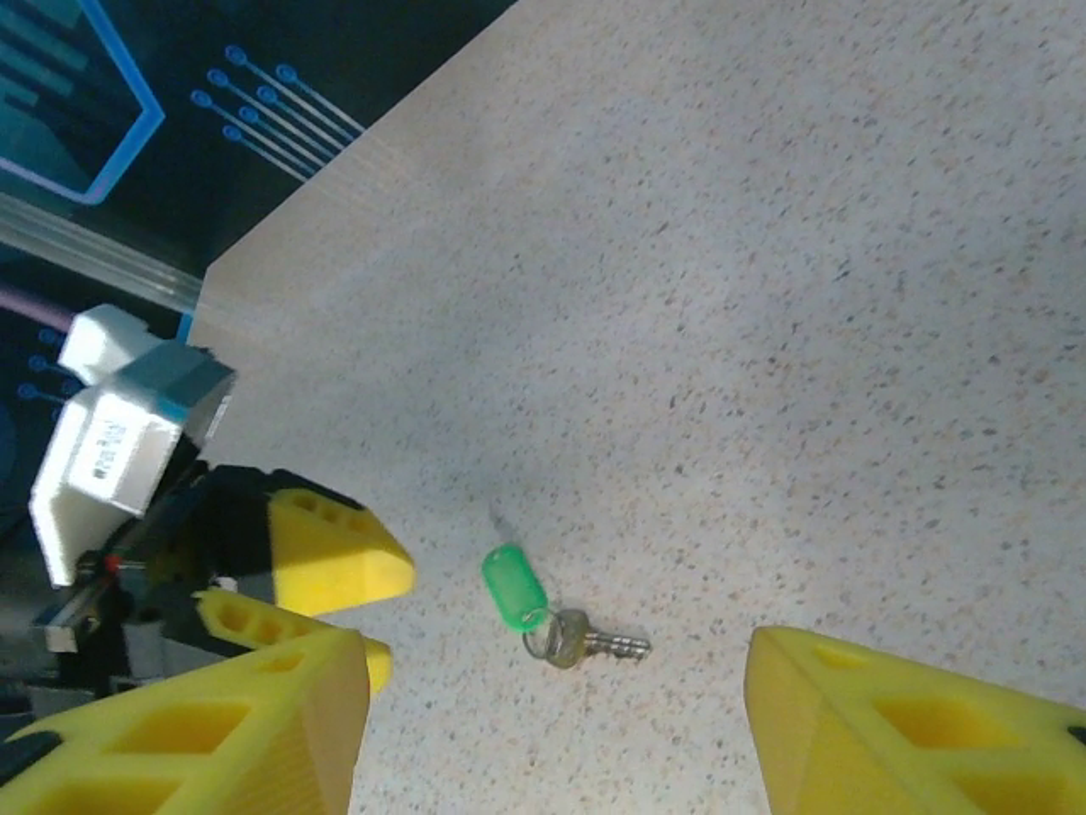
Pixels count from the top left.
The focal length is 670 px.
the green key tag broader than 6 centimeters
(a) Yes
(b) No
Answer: b
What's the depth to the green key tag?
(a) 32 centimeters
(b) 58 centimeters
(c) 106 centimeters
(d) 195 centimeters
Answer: a
